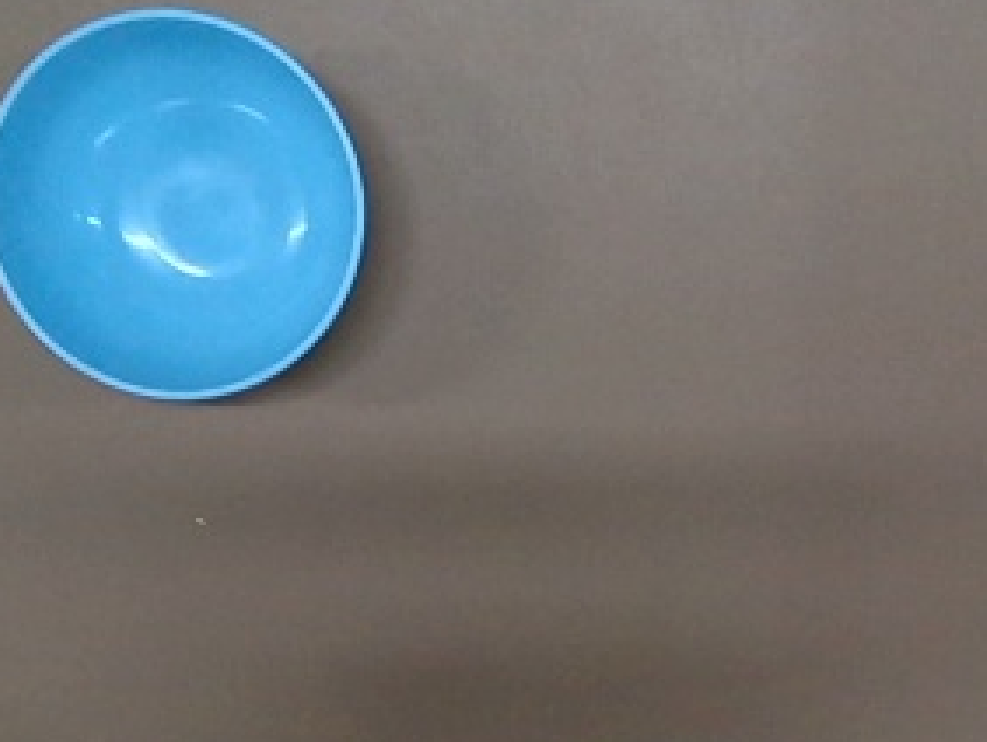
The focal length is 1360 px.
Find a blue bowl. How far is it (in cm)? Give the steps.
Pixel: (173, 176)
Endpoints: (171, 12), (171, 397)
Apparent span = 397 - 12 = 385 px
Real span: about 13.6 cm
Distance from the camera = focal length * real span / apparent span = 1360 * 13.6 / 385 = 48.0 cm
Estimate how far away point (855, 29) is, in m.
0.514
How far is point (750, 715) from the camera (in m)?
0.565
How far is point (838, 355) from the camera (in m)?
0.537
